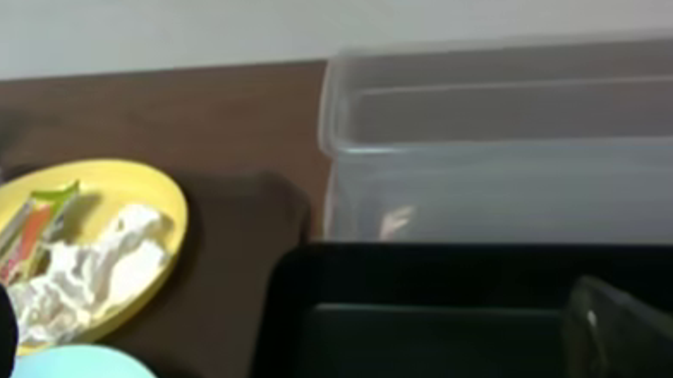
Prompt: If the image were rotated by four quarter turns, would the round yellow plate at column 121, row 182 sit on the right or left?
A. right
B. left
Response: B. left

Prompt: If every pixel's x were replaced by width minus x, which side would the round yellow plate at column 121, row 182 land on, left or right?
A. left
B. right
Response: B. right

